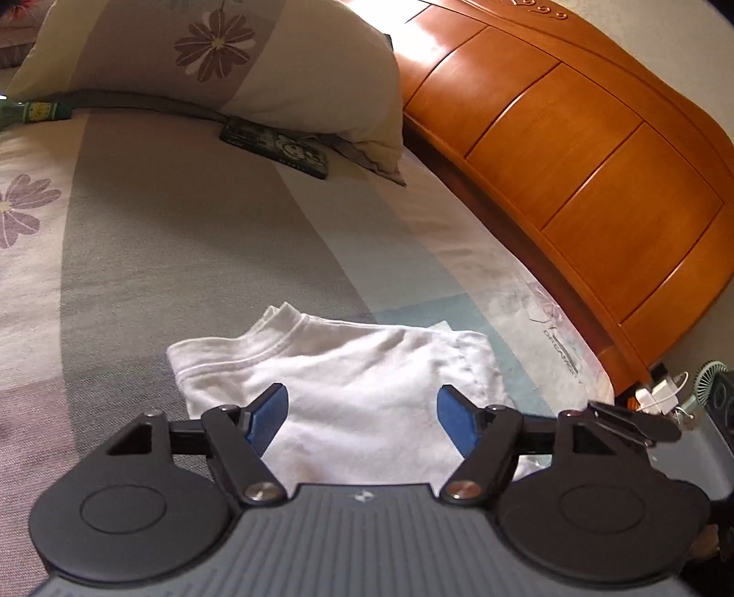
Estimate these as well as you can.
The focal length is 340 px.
3D dist the spot at pixel [514, 434] to the spot at pixel [556, 321]:
57 centimetres
3D dist the spot at pixel [155, 91] to the spot at pixel [116, 429]:
42 centimetres
3D dist the spot at pixel [647, 226] to the spot at pixel [373, 17]:
112 centimetres
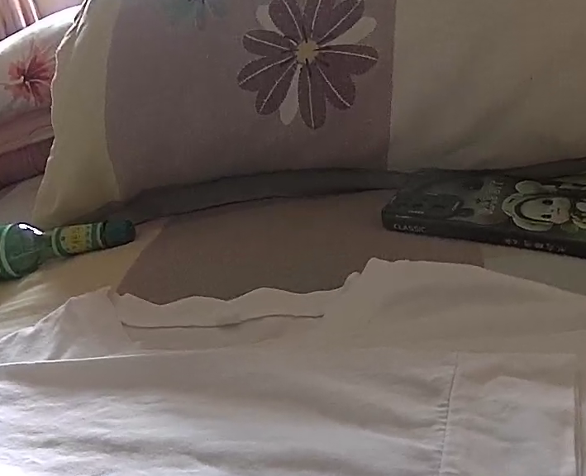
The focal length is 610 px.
3D dist the spot at pixel [288, 343] to the spot at pixel [31, 18]:
248 centimetres
3D dist the spot at pixel [371, 421] to the spot at pixel [550, 272]:
15 centimetres
3D dist the spot at pixel [169, 328] to the spot at pixel [54, 97]:
33 centimetres
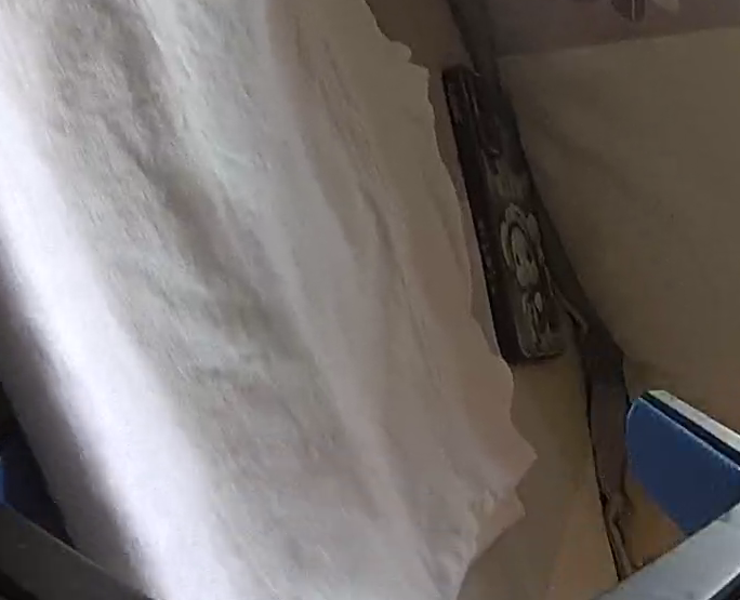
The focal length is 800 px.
3D dist the spot at pixel [514, 470] to the spot at pixel [256, 308]:
17 centimetres
3D dist the spot at pixel [701, 483] to the spot at pixel [609, 404]:
39 centimetres
3D dist the spot at pixel [60, 216] to the spot at pixel [723, 504]:
13 centimetres
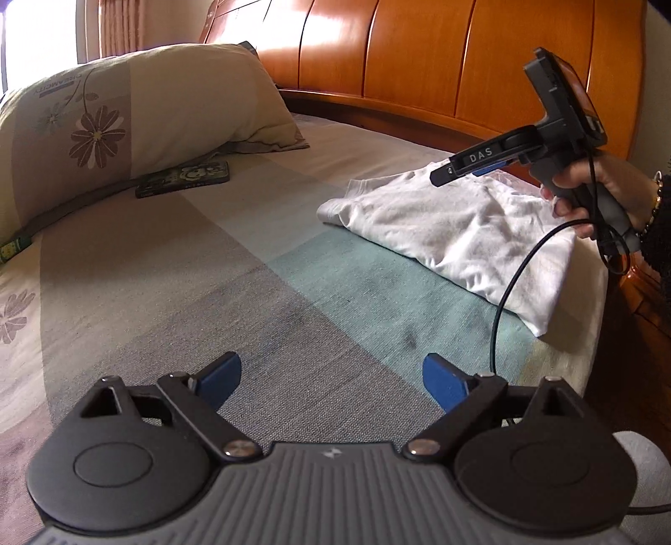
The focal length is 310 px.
3D dist the spot at pixel [99, 328] to the spot at pixel [398, 429]:
26 centimetres
3D dist the spot at pixel [158, 301] to the spot at pixel [190, 372]:
9 centimetres
3D dist the spot at pixel [422, 330] to the spot at pixel [262, 22]:
120 centimetres
